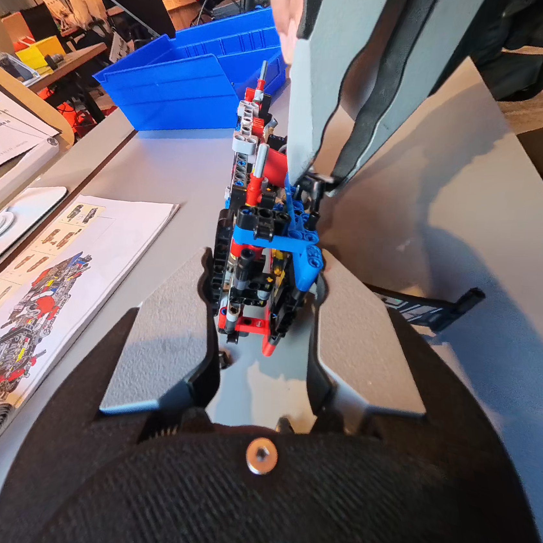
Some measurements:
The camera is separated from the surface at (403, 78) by 123 mm.
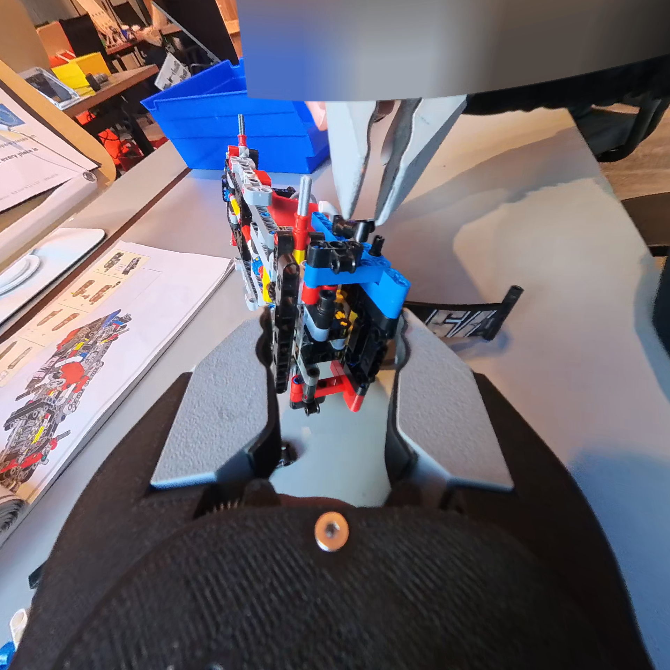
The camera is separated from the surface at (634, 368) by 167 mm.
